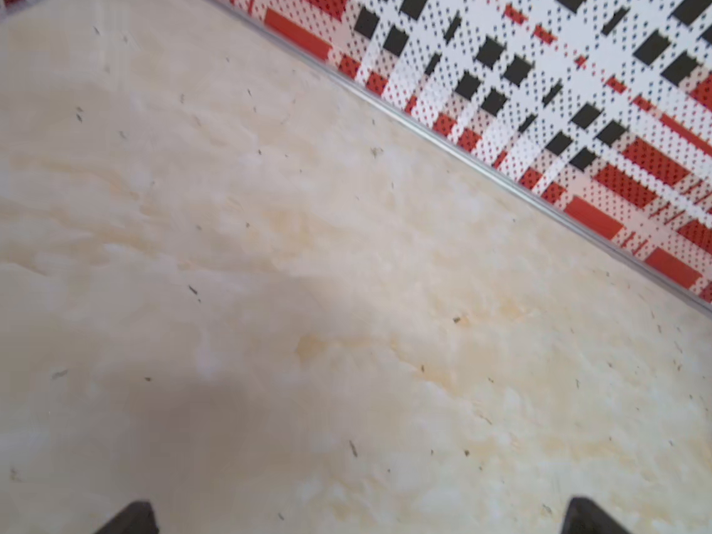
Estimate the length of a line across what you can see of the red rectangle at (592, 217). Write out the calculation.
True size ≈ 6.5 cm
Edge pixels: (568, 203), (617, 232)
Apparent size = √((617 - 568)² + (232 - 203)²) = 57 px
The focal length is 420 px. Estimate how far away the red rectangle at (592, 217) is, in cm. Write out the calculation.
Distance = focal length · true size / apparent size = 420 · 6.5 / 57 = 47.9 cm
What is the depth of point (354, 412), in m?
0.218
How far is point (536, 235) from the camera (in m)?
0.383
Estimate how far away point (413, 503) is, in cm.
20.6
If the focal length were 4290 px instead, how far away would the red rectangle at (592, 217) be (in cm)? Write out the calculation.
Distance = focal length · true size / apparent size = 4290 · 6.5 / 57 = 489.2 cm
